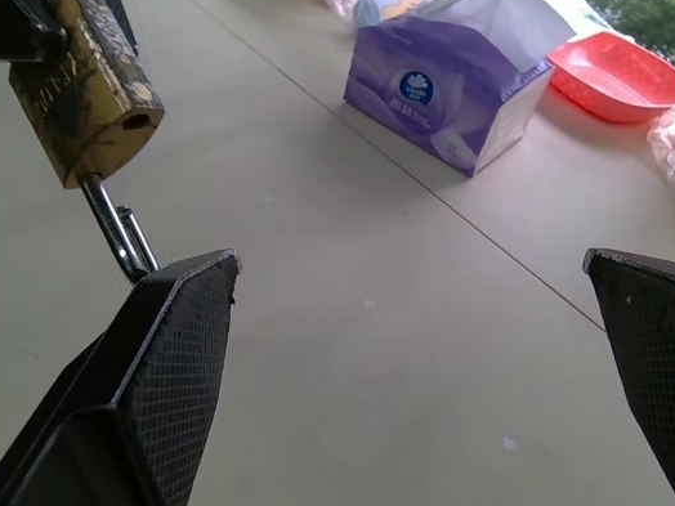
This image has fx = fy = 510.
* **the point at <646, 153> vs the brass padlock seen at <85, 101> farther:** the point at <646, 153>
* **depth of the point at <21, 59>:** 98 mm
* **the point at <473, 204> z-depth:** 337 mm
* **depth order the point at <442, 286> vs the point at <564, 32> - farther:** the point at <564, 32>
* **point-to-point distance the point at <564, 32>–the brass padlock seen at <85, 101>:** 329 mm
